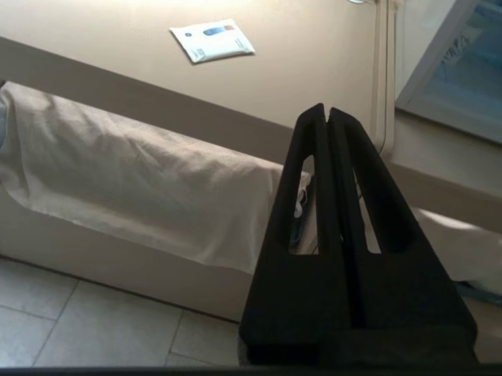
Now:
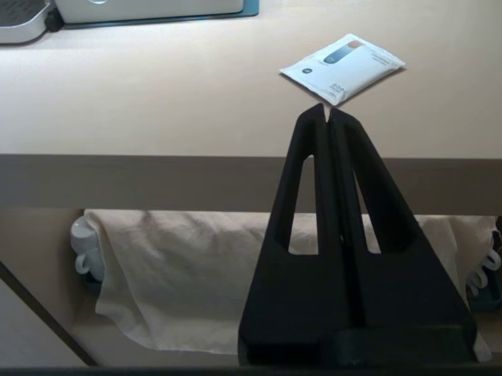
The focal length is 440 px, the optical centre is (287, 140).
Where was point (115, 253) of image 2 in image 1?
[17, 127]
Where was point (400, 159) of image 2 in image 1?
[218, 106]
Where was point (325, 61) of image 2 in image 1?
[204, 32]
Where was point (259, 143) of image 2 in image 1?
[135, 69]
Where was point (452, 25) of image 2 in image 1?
[303, 37]
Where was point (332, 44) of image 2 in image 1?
[214, 22]
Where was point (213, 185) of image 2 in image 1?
[98, 88]
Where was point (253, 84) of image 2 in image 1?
[149, 31]
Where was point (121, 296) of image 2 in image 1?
[13, 162]
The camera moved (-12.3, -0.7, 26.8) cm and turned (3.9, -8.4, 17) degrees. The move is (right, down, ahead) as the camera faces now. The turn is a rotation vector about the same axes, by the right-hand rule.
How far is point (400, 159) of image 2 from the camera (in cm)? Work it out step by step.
Same point in image 1: (218, 106)
Lens distortion: small
With the camera's turn undone = (218, 106) rotated by (-3.9, 8.4, -17) degrees = (280, 148)
Shift in x = 280 - 400 = -120 px
Pixels from centre = 280 - 287 = -7 px
Depth = (focal length × move right - pixels from centre × move ahead) / shift = (440 × (-12.3) - (-7) × 26.8) / (-120) = (-5412 - (-187.6)) / (-120) = -5224.4 / (-120) = 43.5 cm
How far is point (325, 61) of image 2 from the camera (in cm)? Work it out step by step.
Same point in image 1: (204, 32)
Lens distortion: small
With the camera's turn undone = (204, 32) rotated by (-3.9, 8.4, -17) degrees = (247, 83)
Shift in x = 247 - 325 = -78 px
Pixels from centre = 247 - 287 = -40 px
Depth = (focal length × move right - pixels from centre × move ahead) / shift = (440 × (-12.3) - (-40) × 26.8) / (-78) = (-5412 - (-1072)) / (-78) = -4340 / (-78) = 55.6 cm
